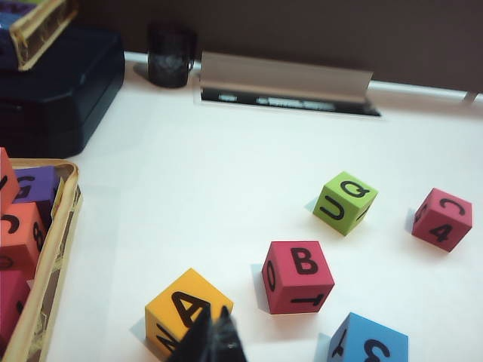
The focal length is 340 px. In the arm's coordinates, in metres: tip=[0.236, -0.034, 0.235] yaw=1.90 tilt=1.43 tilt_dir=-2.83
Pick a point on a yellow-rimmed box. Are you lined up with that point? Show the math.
Yellow-rimmed box: pixel (53, 249)
Going straight down, the gripper lands: below the picture
Offset right in the picture ≈ -0.138 m
Offset up in the picture ≈ 0.144 m
Picture right, in the arm's axes = (cos(yaw), sin(yaw)) = (cos(1.90), sin(1.90)) = (-0.323, 0.946)
Picture up, in the arm's axes = (-sin(yaw), cos(yaw)) = (-0.946, -0.323)
Move = offset right · picture right + offset up · picture up = -0.138 · (-0.323, 0.946) + 0.144 · (-0.946, -0.323) = (-0.092, -0.177) m
Target = tip + move = (0.236, -0.034) + (-0.092, -0.177) = (0.144, -0.211) m
Length of the move = √((-0.092)² + (-0.177)²) = 0.199 m
Lined up (within 0.02 m)? 0.199 ≥ 0.02, so no
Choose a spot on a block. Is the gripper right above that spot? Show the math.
Block: pixel (184, 309)
Going straight down, the gripper lands: below the picture
Offset right in the picture ≈ -0.021 m
Offset up in the picture ≈ 0.100 m
Picture right, in the arm's axes = (cos(yaw), sin(yaw)) = (cos(1.90), sin(1.90)) = (-0.323, 0.946)
Picture up, in the arm's axes = (-sin(yaw), cos(yaw)) = (-0.946, -0.323)
Move = offset right · picture right + offset up · picture up = -0.021 · (-0.323, 0.946) + 0.100 · (-0.946, -0.323) = (-0.088, -0.052) m
Target = tip + move = (0.236, -0.034) + (-0.088, -0.052) = (0.148, -0.086) m
Length of the move = √((-0.088)² + (-0.052)²) = 0.102 m
Lined up (within 0.02 m)? 0.102 ≥ 0.02, so no
